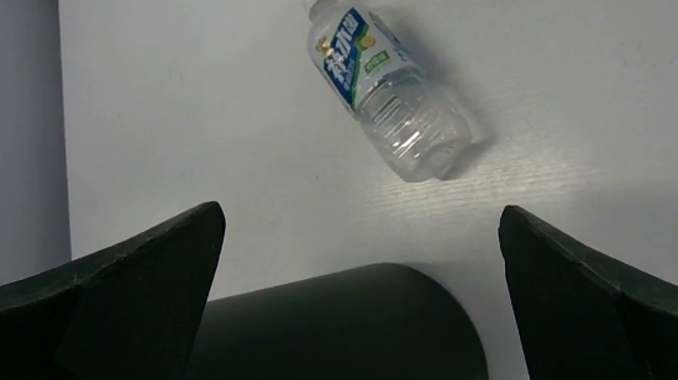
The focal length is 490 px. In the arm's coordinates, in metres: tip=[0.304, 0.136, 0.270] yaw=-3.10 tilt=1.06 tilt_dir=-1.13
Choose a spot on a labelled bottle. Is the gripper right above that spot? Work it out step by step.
Labelled bottle: pixel (411, 123)
Going straight down, the gripper lands at: (564, 199)
Gap right in the image ≈ -0.099 m
Gap up in the image ≈ 0.057 m
Image right, in the arm's axes = (cos(yaw), sin(yaw)) = (cos(-3.10), sin(-3.10)) = (-0.999, -0.042)
Image up, in the arm's axes = (-sin(yaw), cos(yaw)) = (0.042, -0.999)
Move = gap right * image right + gap up * image up = -0.099 * (-0.999, -0.042) + 0.057 * (0.042, -0.999) = (0.101, -0.053) m
Goal = tip + move = (0.304, 0.136) + (0.101, -0.053) = (0.405, 0.083) m
Distance to move = sqrt(0.101^2 + (-0.053)^2) = 0.114 m
Lined up (within 0.02 m)? 0.114 >= 0.02, so no
